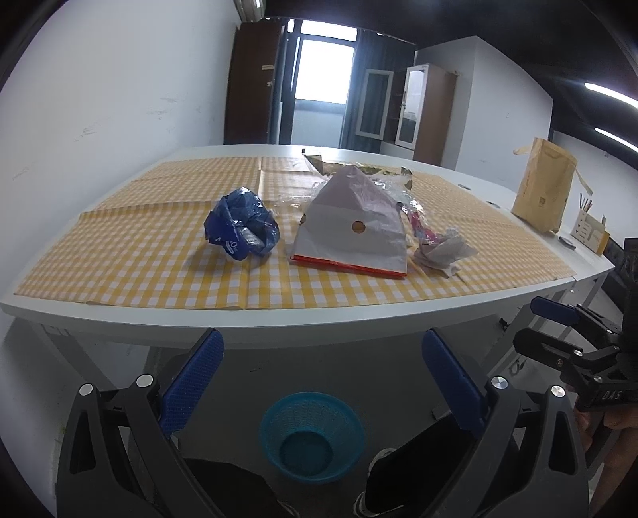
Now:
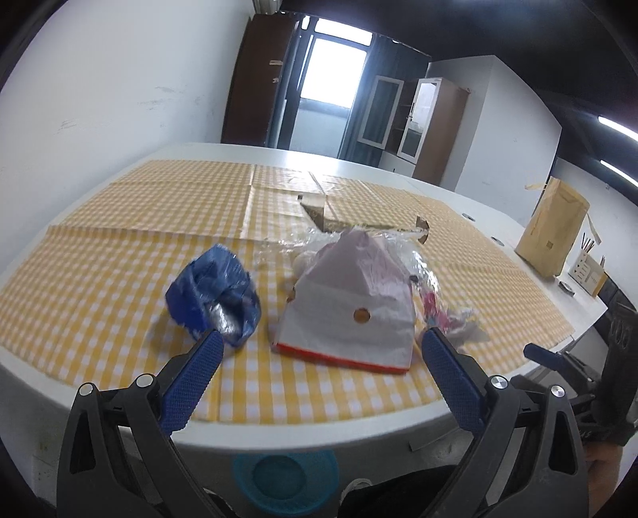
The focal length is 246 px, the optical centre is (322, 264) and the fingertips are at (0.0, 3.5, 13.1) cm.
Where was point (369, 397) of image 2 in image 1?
[373, 291]
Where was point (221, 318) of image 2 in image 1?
[248, 235]
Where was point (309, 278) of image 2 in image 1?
[314, 203]
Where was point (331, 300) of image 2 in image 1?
[334, 217]
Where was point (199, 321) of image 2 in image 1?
[232, 235]
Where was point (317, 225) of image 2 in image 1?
[318, 169]
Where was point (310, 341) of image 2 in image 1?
[320, 251]
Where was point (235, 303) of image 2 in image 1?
[258, 228]
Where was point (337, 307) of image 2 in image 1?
[338, 222]
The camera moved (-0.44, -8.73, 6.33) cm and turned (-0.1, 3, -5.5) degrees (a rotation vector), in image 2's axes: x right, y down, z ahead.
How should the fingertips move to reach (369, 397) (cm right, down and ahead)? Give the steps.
Match in image 1: (373, 291)
Lens distortion: too large to triangulate
Depth by eye ~ 19.7 cm
Right of the camera ~ 4.3 cm
Down from the camera ~ 12.1 cm
Offset = (right, down, depth) - fingertips = (4.3, 12.1, 19.7) - (0.0, 3.5, 13.1) = (4.3, 8.6, 6.6) cm
Between the fingers? no
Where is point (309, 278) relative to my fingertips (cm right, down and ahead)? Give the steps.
Match in image 1: (314, 203)
Lens distortion: small
Corrected for the turn = (314, 203) rotated by (0.1, -3, 5.5) degrees = (307, 201)
Shift in y = 201 - 278 = -77 px
Pixels from centre = 201 - 264 = -63 px
Depth = (focal length * move down - pixels from centre * move ahead) / shift = (246 * (-8.73) - (-63) * 6.33) / (-77) = (-2147.58 - (-398.79)) / (-77) = -1748.79 / (-77) = 22.7 cm
Right of the camera = (x - centre x) * depth / focal length = (309 - 322) * 22.7 / 246 = -1.2 cm
Down from the camera = (y - centre y) * depth / focal length = (278 - 264) * 22.7 / 246 = 1.3 cm
Offset = (right, down, depth) - fingertips = (-1.2, 1.3, 22.7) - (0.0, 3.5, 13.1) = (-1.2, -2.2, 9.6) cm
Between the fingers? no
